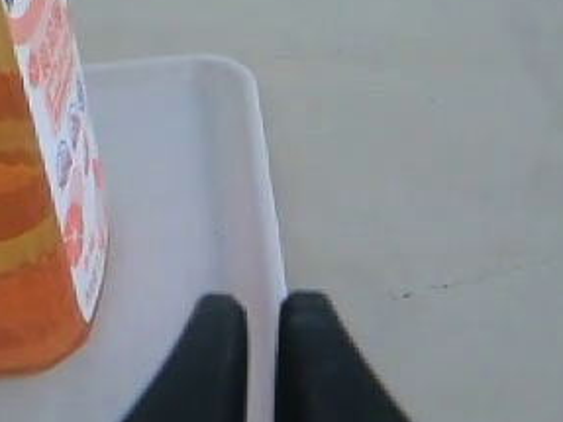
camera-to-point [342, 246] distance: 14.9 in
point [216, 183] observed depth: 16.1 in
point [255, 77] z distance from camera: 18.4 in
nearer item, point [63, 73] vs point [332, 407]: point [332, 407]
range to point [467, 281]: 14.3 in
point [467, 281] to point [216, 183] straight line: 4.4 in
depth at point [118, 53]: 19.2 in
